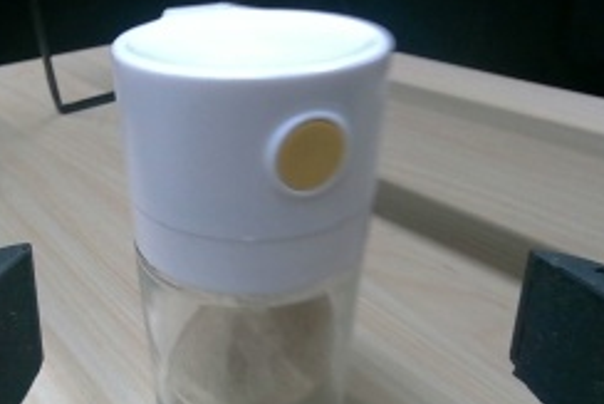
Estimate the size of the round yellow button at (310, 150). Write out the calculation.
Real size ≈ 2.0 cm
Edges: (310, 120), (310, 189)
Apparent size = 189 − 120 = 69 px
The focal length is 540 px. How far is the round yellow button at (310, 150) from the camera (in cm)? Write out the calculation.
Depth = focal length × real size ÷ apparent size = 540 × 2.0 ÷ 69 = 15.7 cm
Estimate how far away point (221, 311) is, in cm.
17.3
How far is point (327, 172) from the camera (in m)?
0.154
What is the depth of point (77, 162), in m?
0.472
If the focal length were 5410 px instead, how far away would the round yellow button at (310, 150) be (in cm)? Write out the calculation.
Depth = focal length × real size ÷ apparent size = 5410 × 2.0 ÷ 69 = 156.8 cm
